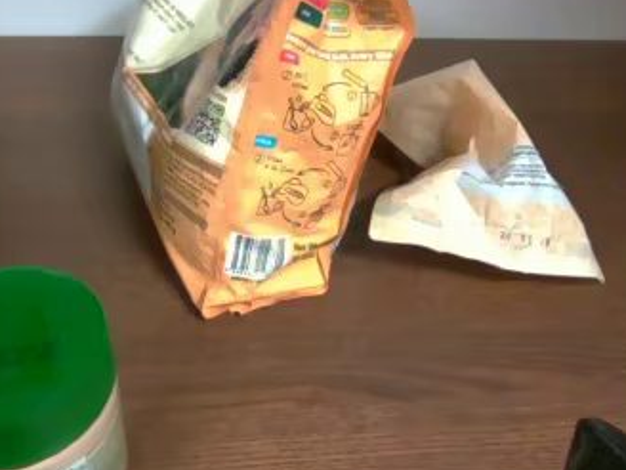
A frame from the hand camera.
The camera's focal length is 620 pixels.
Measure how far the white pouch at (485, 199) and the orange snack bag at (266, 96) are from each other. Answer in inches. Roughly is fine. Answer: The distance is about 6in.
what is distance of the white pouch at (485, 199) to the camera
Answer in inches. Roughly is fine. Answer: Roughly 13in.
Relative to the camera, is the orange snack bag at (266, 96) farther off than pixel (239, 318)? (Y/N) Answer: N
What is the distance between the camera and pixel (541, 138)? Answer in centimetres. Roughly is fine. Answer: Looks like 51cm.
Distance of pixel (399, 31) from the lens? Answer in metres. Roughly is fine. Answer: 0.28m from the camera.
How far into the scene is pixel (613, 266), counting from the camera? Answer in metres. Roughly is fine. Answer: About 0.39m from the camera.
